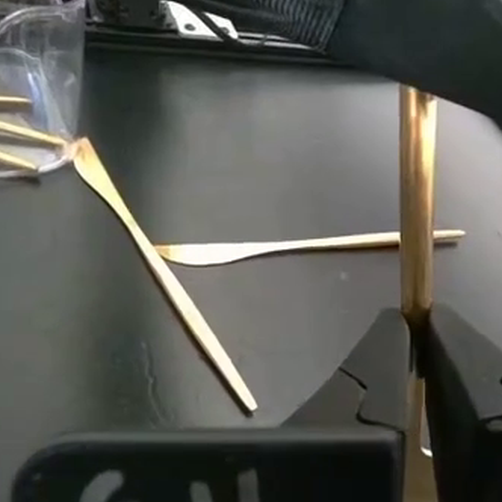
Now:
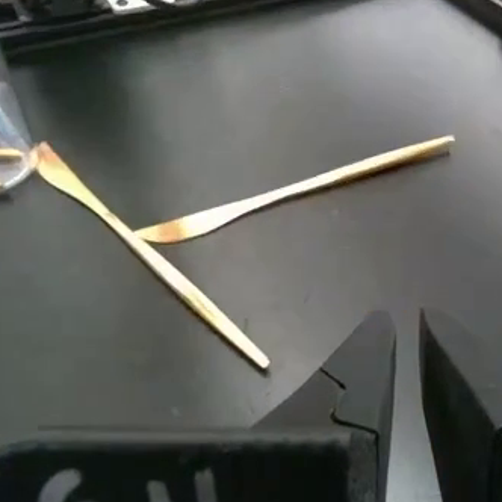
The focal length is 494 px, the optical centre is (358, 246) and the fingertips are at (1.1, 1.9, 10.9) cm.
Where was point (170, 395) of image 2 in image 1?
[155, 416]
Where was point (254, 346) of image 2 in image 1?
[244, 384]
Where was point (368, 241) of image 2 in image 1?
[367, 309]
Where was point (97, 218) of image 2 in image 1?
[120, 223]
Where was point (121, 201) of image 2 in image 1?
[145, 213]
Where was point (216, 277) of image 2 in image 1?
[220, 308]
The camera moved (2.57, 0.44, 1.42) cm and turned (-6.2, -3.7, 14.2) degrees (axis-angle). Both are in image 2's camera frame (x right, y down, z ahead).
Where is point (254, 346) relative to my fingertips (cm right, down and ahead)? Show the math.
Same point in image 1: (244, 384)
Lens distortion: small
Without the rotation = (244, 384) rotated by (6.2, 3.7, -14.2) degrees = (309, 346)
Parallax in x = 309 − 254 = 55 px
Pixels from centre = 309 − 358 = -49 px
Depth = (focal length × move right − pixels from centre × move ahead) ÷ parallax = (494 × 2.57 − (-49) × 1.42) ÷ 55 = (1269.58 − (-69.58)) ÷ 55 = 1339.16 ÷ 55 = 24.3 cm
Right of the camera = (x − centre x) × depth ÷ focal length = (254 − 358) × 24.3 ÷ 494 = -5.1 cm
Down from the camera = (y − centre y) × depth ÷ focal length = (346 − 246) × 24.3 ÷ 494 = 4.9 cm
Offset = (right, down, depth) − fingertips = (-5.1, 4.9, 24.3) − (1.1, 1.9, 10.9) = (-6.2, 3.0, 13.4) cm
If I closed now, would that point be between the fingertips? no
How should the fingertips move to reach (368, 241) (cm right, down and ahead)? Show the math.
Same point in image 1: (367, 309)
Lens distortion: small
Without the rotation = (367, 309) rotated by (6.2, 3.7, -14.2) degrees = (407, 248)
Parallax in x = 407 − 368 = 39 px
Pixels from centre = 407 − 358 = 49 px
Depth = (focal length × move right − pixels from centre × move ahead) ÷ parallax = (494 × 2.57 − 49 × 1.42) ÷ 39 = (1269.58 − 69.58) ÷ 39 = 1200 ÷ 39 = 30.8 cm
Right of the camera = (x − centre x) × depth ÷ focal length = (368 − 358) × 30.8 ÷ 494 = 0.6 cm
Down from the camera = (y − centre y) × depth ÷ focal length = (241 − 246) × 30.8 ÷ 494 = -0.3 cm
Offset = (right, down, depth) − fingertips = (0.6, -0.3, 30.8) − (1.1, 1.9, 10.9) = (-0.5, -2.2, 19.9) cm
If I closed now, would that point be between the fingertips? no
